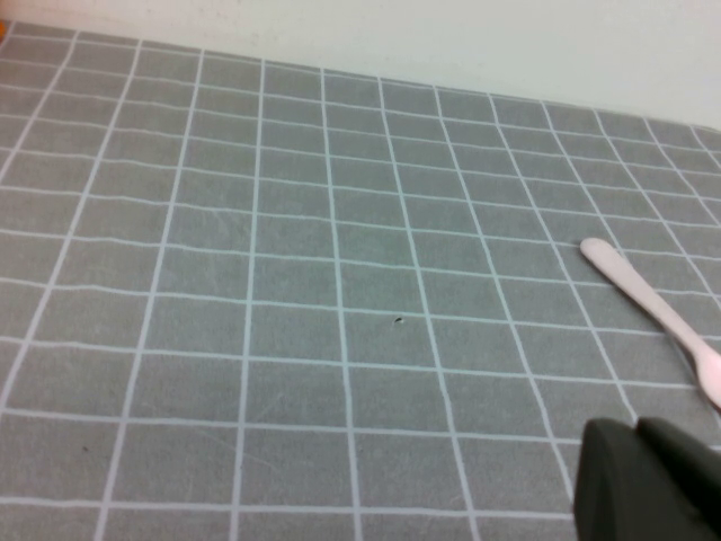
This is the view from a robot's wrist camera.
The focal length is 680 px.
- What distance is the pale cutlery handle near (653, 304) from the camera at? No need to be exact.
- 0.41 meters
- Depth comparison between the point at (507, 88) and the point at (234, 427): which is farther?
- The point at (507, 88)
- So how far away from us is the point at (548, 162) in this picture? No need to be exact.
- 0.52 meters
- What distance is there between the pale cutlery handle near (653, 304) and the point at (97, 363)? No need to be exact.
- 0.31 meters
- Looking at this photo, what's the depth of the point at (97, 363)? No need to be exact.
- 0.31 meters
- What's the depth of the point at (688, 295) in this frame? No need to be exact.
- 0.43 meters
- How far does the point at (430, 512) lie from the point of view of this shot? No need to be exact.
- 0.29 meters
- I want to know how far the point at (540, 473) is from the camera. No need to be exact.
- 0.31 meters
